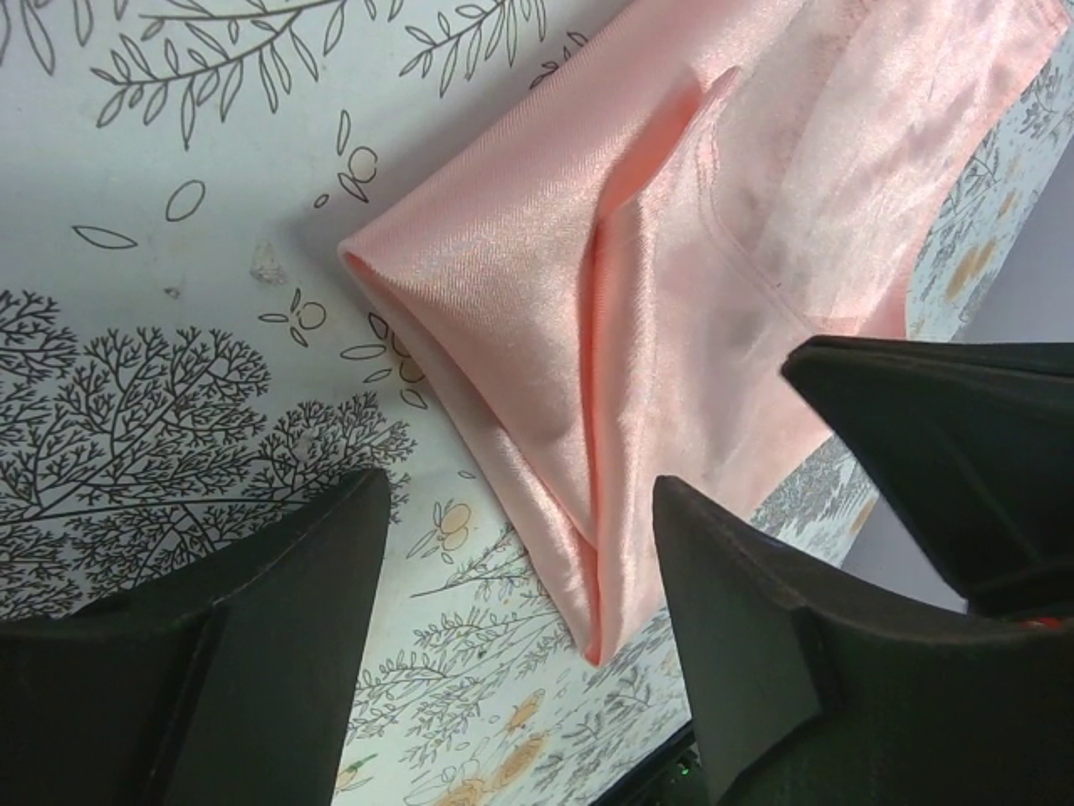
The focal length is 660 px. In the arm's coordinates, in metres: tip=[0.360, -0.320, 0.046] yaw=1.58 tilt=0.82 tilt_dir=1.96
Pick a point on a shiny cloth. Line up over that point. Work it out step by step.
Shiny cloth: pixel (717, 192)
Spot straight below the gripper: (452, 443)
Offset right in the image ≈ 0.092 m
Offset up in the image ≈ 0.045 m
Image right, in the arm's axes = (cos(yaw), sin(yaw)) = (cos(1.58), sin(1.58)) = (-0.009, 1.000)
Image up, in the arm's axes = (-sin(yaw), cos(yaw)) = (-1.000, -0.009)
Move = offset right × image right + offset up × image up = 0.092 × (-0.009, 1.000) + 0.045 × (-1.000, -0.009) = (-0.046, 0.092) m
New position = tip + move = (0.360, -0.320) + (-0.046, 0.092) = (0.314, -0.228) m
Distance to move = √((-0.046)² + 0.092²) = 0.103 m
Lined up to begin with (within 0.02 m)? 0.103 ≥ 0.02, so no
